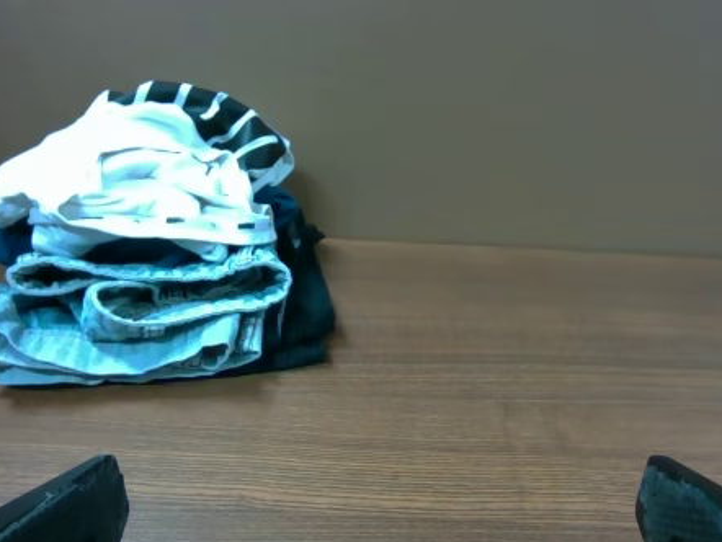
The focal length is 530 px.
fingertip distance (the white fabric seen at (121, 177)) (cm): 37.0
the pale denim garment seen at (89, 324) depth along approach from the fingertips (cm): 23.5
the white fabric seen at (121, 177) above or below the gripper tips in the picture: above
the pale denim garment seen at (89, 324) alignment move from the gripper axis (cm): 19.8 left / 9.9 down
